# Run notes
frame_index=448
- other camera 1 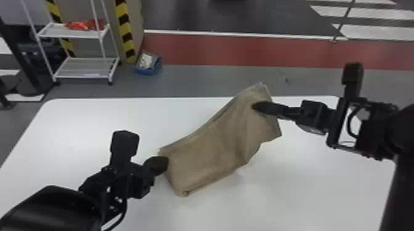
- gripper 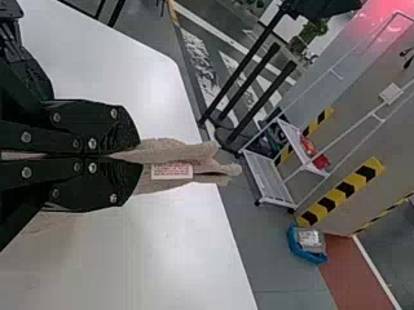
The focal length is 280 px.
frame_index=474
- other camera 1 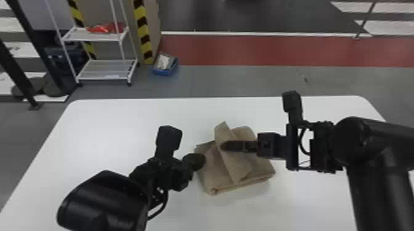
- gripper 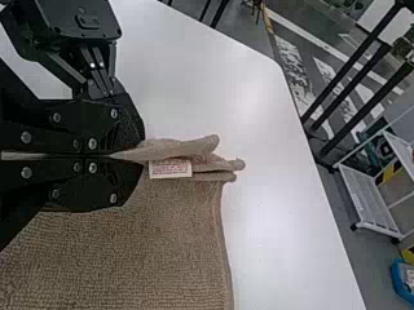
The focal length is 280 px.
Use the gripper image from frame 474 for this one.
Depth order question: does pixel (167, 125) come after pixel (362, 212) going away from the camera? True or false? false
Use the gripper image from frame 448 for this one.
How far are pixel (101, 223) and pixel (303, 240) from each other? About 1.9 meters, straight-line.
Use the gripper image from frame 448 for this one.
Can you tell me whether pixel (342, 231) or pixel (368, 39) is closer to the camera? The closer one is pixel (368, 39).
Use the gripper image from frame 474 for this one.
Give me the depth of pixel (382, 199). Maybe 2.0 meters.
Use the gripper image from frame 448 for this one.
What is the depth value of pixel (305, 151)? It's 2.0 meters away.
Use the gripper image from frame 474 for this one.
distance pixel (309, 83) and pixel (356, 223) ~2.1 meters
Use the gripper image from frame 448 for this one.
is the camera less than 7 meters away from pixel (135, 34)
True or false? true
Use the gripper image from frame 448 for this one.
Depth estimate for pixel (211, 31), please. Close to 5.1 meters.
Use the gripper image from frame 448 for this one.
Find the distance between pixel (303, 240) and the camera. That's 2.0 meters.
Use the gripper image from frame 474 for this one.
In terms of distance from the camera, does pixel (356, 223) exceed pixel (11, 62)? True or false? true
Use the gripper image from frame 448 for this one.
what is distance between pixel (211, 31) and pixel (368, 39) Roughly 3.5 meters in a straight line.
